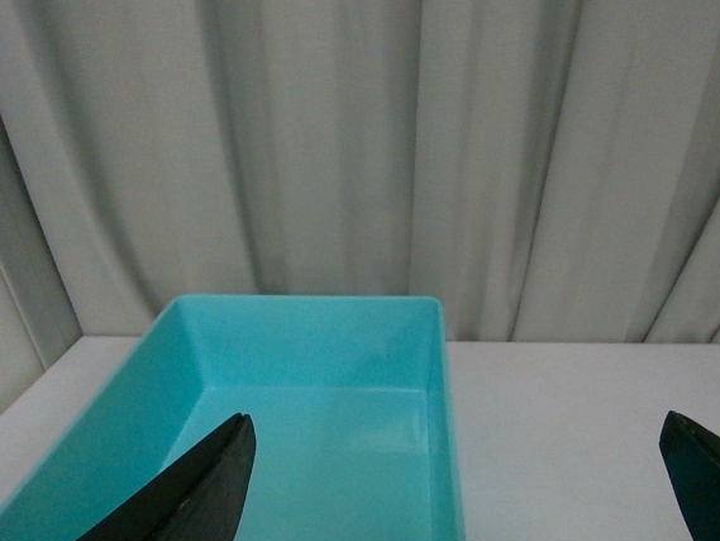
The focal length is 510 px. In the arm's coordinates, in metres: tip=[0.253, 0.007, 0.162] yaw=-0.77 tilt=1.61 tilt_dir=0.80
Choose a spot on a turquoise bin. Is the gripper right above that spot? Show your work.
Turquoise bin: pixel (352, 522)
Where the gripper would land: below the image
Offset right in the image ≈ -0.041 m
Offset up in the image ≈ 0.176 m
Image right, in the arm's axes = (cos(yaw), sin(yaw)) = (cos(-0.77), sin(-0.77)) = (0.718, -0.696)
Image up, in the arm's axes = (-sin(yaw), cos(yaw)) = (0.696, 0.718)
Move = offset right × image right + offset up × image up = -0.041 × (0.718, -0.696) + 0.176 × (0.696, 0.718) = (0.093, 0.155) m
Target = tip + move = (0.253, 0.007) + (0.093, 0.155) = (0.346, 0.162) m
Length of the move = √(0.093² + 0.155²) = 0.181 m
Lined up (within 0.02 m)? 0.181 ≥ 0.02, so no
